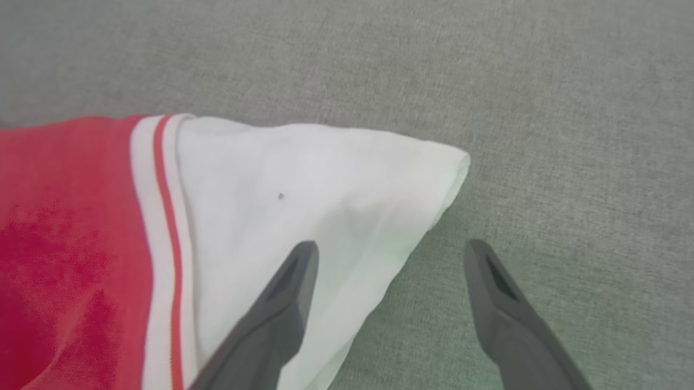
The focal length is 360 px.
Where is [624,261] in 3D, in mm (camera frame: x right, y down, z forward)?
(116, 28, 141)

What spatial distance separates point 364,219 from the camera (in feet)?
0.427

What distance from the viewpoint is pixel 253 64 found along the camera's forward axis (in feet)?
0.646

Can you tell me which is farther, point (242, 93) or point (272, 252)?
point (242, 93)

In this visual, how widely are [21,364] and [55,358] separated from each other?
0.033 m

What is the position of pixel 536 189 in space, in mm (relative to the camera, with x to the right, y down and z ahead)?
(84, -2, 155)

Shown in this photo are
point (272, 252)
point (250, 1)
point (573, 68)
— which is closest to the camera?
point (272, 252)

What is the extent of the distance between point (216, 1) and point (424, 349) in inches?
8.56

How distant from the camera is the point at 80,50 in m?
0.218

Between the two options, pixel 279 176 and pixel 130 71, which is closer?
pixel 279 176

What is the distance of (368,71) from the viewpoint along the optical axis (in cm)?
18.6

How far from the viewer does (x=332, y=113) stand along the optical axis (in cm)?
17.9

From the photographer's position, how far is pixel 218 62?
200 mm

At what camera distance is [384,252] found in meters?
0.130

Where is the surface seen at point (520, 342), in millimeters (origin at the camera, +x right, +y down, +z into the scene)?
(36, 31, 73)

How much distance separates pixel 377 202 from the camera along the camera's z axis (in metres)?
0.130

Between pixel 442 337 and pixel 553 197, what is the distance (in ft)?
0.256

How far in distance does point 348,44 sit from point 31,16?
205 mm

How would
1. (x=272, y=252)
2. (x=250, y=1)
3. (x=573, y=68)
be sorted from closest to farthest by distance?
(x=272, y=252) → (x=573, y=68) → (x=250, y=1)

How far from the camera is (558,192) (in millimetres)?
153

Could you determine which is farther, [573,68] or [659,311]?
[573,68]

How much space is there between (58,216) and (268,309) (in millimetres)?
122

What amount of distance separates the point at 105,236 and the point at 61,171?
3.5 centimetres
